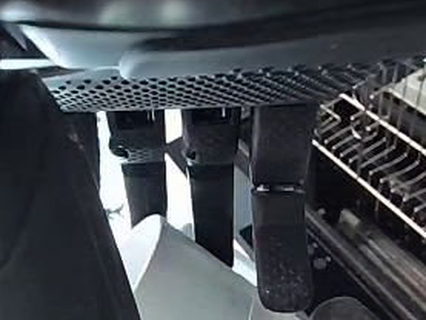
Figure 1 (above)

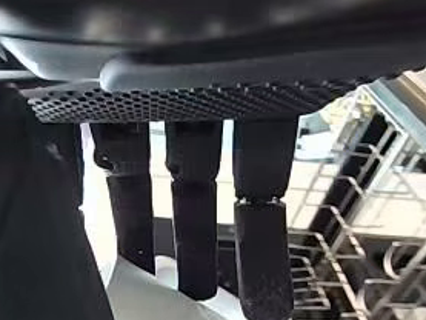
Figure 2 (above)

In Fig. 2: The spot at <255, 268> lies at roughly 16.2 centimeters from the camera.
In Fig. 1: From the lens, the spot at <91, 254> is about 5.9 centimeters away.
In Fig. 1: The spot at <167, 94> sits 9.4 centimeters from the camera.
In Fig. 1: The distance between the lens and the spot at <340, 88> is 8.9 centimeters.
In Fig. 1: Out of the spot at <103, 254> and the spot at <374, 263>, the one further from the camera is the spot at <374, 263>.
